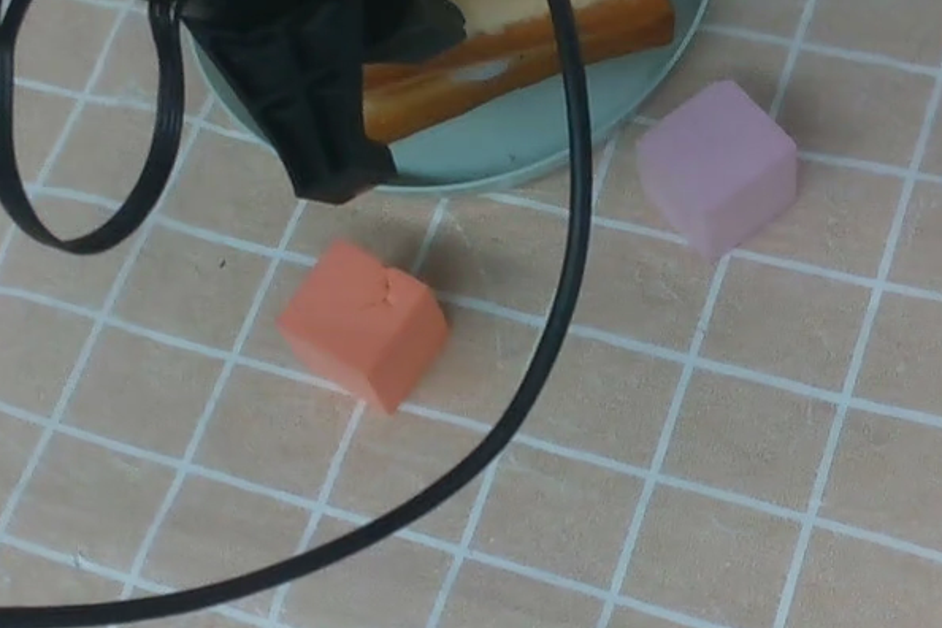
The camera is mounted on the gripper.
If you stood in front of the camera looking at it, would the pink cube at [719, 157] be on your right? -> no
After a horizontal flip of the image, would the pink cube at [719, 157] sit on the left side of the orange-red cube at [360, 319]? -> yes
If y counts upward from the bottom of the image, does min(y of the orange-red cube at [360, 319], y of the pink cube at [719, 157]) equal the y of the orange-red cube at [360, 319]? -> yes
